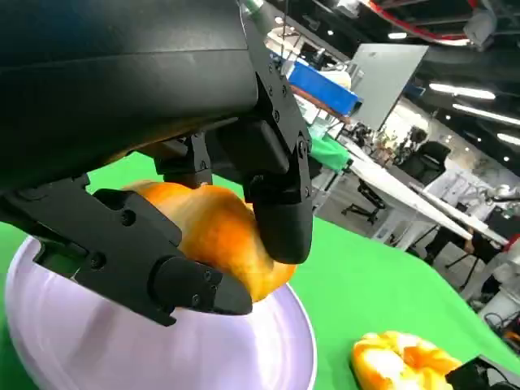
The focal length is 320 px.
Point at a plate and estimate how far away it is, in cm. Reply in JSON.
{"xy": [78, 341], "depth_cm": 16.3}
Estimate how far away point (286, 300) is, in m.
0.27
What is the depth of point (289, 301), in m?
0.26
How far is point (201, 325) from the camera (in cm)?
21.8
